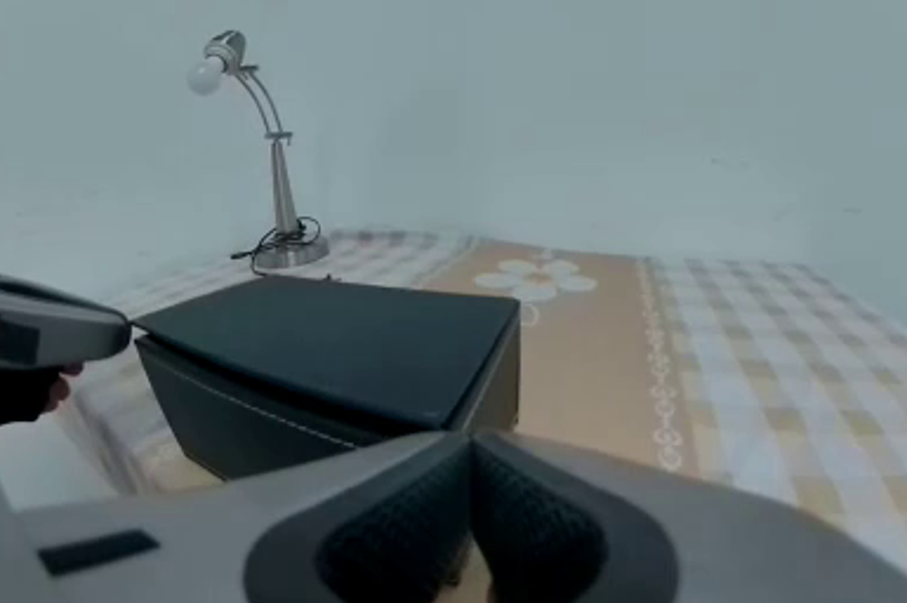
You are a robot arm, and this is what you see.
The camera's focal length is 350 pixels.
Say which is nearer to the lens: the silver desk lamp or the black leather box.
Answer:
Between the silver desk lamp and the black leather box, the one that comes first in depth is the black leather box.
